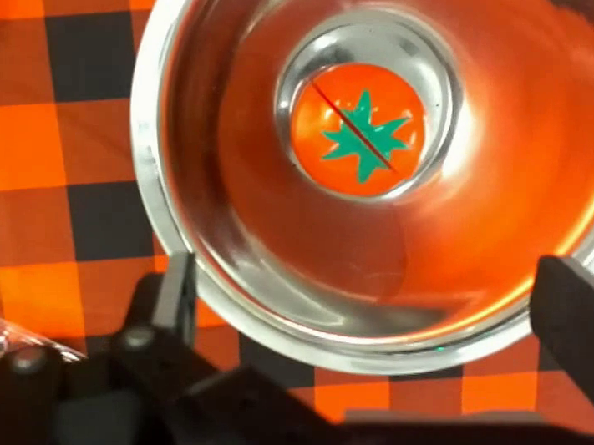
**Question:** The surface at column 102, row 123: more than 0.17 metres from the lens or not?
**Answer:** Yes.

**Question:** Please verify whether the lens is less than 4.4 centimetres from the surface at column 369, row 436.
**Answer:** No.

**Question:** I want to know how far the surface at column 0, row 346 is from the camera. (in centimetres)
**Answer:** Approx. 30.8 centimetres.

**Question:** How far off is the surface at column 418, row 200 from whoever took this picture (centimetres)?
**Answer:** Approx. 29.9 centimetres.

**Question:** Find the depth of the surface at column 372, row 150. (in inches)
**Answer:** Approx. 11.7 inches.

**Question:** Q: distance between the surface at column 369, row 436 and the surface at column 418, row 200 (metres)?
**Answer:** Approx. 0.219 metres.

